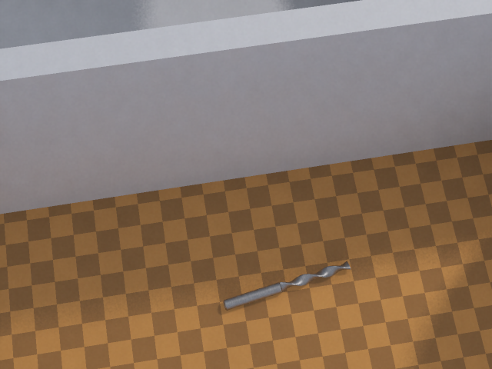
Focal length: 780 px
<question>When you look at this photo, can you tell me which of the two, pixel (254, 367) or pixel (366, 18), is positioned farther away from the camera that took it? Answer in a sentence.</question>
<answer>Pixel (254, 367) is more distant.</answer>
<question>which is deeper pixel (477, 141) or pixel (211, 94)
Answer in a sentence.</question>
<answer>That's pixel (477, 141).</answer>
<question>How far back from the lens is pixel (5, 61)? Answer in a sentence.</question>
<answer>That's 23.1 cm.</answer>
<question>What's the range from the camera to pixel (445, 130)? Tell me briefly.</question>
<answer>Roughly 33.5 cm from the viewpoint.</answer>
